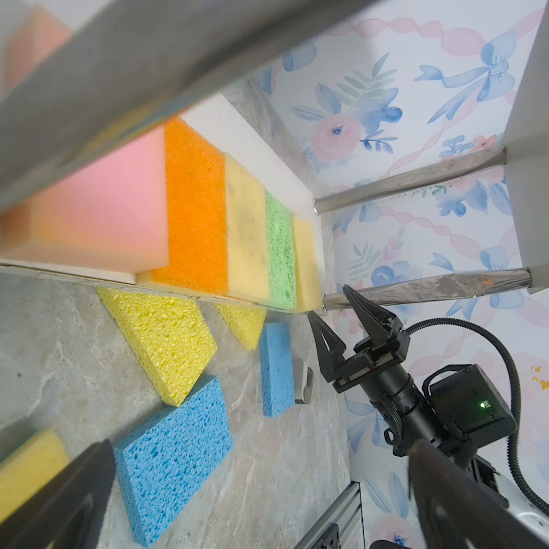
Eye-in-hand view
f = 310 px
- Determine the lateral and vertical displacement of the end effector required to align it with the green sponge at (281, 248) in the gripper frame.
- Right: 2.2 cm and down: 3.6 cm
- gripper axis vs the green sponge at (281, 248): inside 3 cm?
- No
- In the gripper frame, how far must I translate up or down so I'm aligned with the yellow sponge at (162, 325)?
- Down: 6.6 cm
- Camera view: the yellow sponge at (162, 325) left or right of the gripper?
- Left
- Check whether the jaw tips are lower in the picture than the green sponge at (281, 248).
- Yes
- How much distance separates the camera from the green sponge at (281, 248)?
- 33.8 cm
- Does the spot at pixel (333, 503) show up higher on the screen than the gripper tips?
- No
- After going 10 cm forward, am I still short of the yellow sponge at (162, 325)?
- Yes
